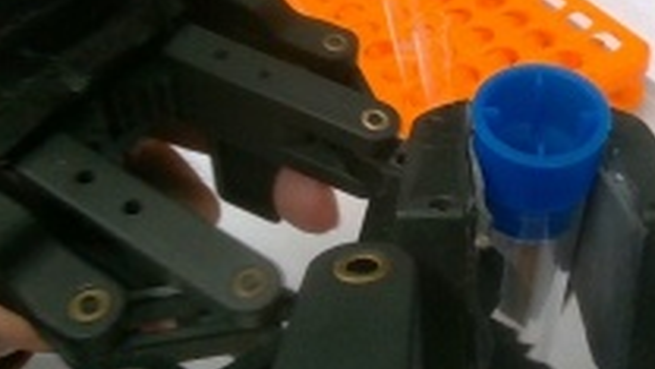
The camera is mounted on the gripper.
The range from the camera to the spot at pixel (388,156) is 13.6 centimetres.
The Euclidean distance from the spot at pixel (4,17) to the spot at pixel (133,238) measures 5.1 centimetres.
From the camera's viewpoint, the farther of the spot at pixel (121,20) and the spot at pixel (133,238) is the spot at pixel (121,20).
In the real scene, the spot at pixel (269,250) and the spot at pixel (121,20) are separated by 21.2 centimetres, point to point.
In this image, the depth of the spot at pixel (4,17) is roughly 13.2 centimetres.
